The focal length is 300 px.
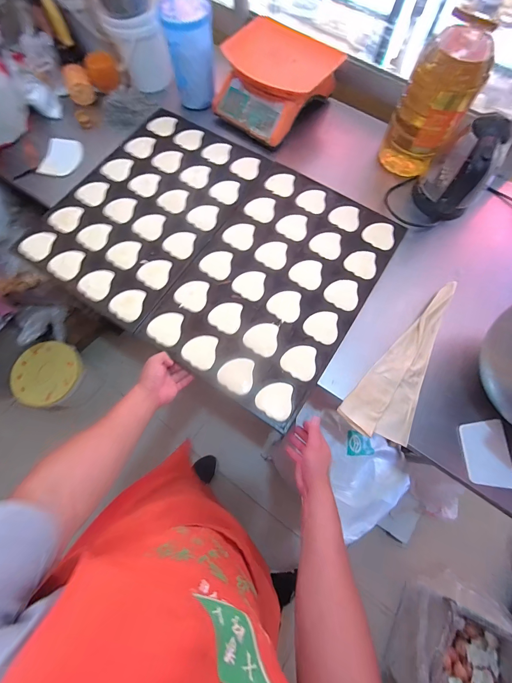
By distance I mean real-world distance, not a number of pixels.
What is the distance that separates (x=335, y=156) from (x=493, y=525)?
141.9 centimetres

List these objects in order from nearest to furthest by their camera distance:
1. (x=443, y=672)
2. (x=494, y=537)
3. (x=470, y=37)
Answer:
1. (x=470, y=37)
2. (x=443, y=672)
3. (x=494, y=537)

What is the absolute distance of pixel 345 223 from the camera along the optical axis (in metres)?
0.75

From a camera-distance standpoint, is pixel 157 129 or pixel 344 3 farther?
pixel 344 3

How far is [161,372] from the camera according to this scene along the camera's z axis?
1.910 feet

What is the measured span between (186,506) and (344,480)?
1.413 ft

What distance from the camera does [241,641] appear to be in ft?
0.92

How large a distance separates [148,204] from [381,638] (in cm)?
163.4

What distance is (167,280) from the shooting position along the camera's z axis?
27.43 inches

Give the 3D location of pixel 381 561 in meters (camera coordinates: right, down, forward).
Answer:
(0.511, 0.897, 1.221)

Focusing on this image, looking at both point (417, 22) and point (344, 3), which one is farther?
point (344, 3)

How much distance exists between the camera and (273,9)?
144.3 centimetres

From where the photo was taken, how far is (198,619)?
0.26 meters

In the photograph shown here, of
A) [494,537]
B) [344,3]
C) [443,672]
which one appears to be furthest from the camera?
[344,3]

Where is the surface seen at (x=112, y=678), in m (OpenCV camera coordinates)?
(-0.086, 0.201, 0.179)

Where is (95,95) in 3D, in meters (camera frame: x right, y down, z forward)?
(-0.485, -0.742, 0.904)

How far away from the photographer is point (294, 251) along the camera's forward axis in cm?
72.1

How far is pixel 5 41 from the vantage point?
822mm

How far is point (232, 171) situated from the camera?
0.79 m

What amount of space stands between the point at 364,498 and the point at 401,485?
14.7 centimetres

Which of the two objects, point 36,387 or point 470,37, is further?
point 36,387

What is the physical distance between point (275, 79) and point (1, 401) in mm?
1666

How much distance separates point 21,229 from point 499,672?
2097 mm
